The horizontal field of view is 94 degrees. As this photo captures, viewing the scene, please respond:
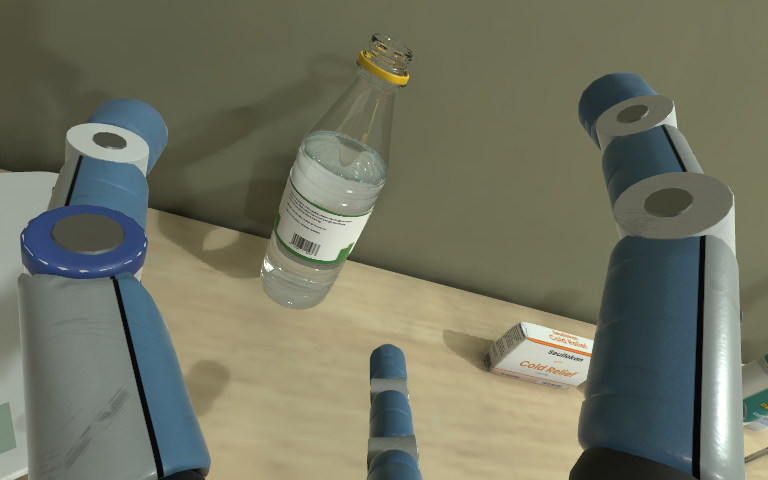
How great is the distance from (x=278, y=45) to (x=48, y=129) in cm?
19.0

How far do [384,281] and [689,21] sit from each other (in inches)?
12.43

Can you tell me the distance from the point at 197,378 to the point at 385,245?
0.203 m

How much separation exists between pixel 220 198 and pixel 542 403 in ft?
1.174

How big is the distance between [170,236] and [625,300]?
33.3cm

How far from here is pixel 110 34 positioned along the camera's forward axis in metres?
0.234

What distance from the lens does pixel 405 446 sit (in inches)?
5.03

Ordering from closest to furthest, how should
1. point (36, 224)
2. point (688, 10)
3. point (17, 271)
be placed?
point (36, 224), point (17, 271), point (688, 10)

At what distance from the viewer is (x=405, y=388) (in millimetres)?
158

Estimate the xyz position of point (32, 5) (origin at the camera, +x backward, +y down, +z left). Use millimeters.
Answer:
(-221, -144, 216)

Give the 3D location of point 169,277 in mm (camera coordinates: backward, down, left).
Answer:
(-280, 29, 167)

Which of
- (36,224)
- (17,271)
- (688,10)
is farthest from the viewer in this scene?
(688,10)

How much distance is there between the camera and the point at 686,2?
0.243 metres

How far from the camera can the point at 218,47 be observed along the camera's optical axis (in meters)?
0.243

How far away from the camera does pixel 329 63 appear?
25.4cm

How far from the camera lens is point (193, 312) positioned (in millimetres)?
268

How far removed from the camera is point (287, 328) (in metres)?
0.291

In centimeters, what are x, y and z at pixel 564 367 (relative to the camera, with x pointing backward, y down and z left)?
(-34.2, 12.1, -17.1)

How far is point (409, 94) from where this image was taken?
27.2cm

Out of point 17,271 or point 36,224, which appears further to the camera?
point 17,271

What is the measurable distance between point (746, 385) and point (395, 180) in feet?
1.384

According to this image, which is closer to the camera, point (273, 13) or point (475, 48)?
point (273, 13)
